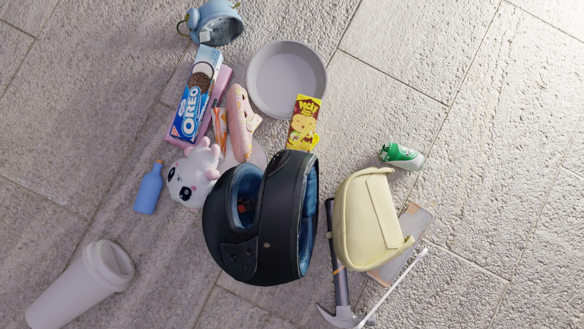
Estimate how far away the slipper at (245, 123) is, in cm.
99.9
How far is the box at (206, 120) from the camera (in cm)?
103.0
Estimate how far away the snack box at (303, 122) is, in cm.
100.0
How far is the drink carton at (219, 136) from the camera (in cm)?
99.2
